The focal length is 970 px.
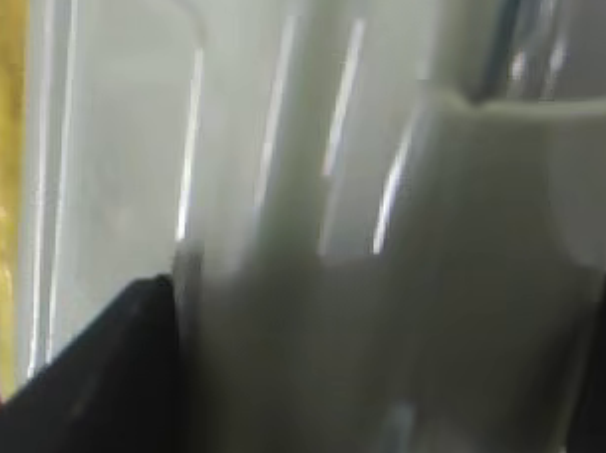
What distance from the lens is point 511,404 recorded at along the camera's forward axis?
0.105 metres

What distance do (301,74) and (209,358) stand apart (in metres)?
0.035

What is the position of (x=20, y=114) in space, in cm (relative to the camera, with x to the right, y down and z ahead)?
(-7.6, -3.1, 27.1)

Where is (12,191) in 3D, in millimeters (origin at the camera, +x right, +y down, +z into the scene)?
(-79, -10, 275)

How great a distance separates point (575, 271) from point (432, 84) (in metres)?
0.028

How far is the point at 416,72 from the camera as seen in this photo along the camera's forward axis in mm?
86

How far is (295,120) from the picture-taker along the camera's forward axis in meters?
0.094

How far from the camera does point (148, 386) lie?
104 mm

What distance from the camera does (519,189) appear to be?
9.1cm

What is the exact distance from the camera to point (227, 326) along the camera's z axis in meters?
0.106

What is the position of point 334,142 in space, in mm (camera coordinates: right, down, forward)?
(3, -8, 92)

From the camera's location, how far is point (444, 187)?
8.8cm

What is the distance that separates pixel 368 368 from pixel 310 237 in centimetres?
1.4

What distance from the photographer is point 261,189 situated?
98 millimetres

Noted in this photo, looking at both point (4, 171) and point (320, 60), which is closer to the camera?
point (320, 60)

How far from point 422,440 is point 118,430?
0.100 ft

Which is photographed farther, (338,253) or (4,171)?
(4,171)

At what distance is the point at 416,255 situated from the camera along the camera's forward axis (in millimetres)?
92

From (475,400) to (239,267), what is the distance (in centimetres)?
2.8
